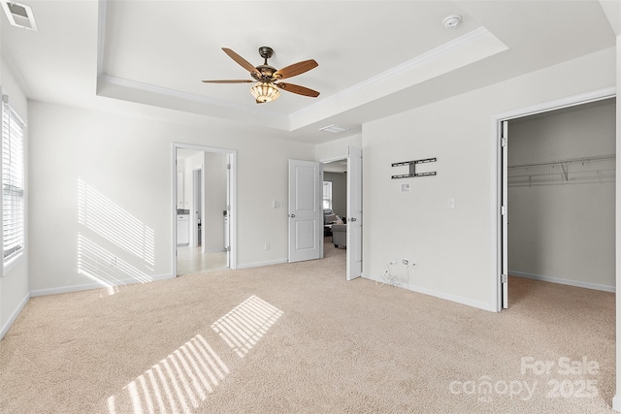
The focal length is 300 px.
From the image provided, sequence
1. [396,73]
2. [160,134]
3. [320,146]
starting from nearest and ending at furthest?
1. [396,73]
2. [160,134]
3. [320,146]

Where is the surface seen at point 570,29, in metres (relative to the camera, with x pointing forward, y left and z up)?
(2.23, -1.92, 1.31)

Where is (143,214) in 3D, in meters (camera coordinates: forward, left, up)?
(4.48, 2.49, -0.12)

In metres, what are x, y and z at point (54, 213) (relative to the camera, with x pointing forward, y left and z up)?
(3.85, 3.26, -0.09)

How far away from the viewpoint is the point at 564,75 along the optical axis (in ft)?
9.05

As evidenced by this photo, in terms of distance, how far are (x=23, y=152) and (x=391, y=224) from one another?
4593 millimetres

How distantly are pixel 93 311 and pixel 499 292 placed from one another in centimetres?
435

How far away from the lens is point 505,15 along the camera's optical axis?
2088 millimetres

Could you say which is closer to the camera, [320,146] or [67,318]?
[67,318]

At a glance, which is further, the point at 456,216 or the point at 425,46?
the point at 456,216

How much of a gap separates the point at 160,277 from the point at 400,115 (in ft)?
14.0

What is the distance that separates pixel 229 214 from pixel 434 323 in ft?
12.3

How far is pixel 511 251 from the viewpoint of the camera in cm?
498

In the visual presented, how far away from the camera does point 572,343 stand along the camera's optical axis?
2.47 m

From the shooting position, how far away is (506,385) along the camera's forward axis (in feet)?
6.30

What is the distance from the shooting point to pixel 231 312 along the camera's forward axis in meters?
3.24

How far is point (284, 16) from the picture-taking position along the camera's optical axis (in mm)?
2438

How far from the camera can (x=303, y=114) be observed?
4887mm

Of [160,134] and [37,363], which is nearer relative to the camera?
[37,363]

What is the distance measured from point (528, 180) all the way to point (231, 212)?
494 centimetres

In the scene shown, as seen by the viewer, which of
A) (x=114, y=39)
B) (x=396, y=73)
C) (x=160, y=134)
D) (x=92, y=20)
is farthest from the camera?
(x=160, y=134)

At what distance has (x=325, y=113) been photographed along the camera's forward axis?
443 cm

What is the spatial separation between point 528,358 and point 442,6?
8.93 ft
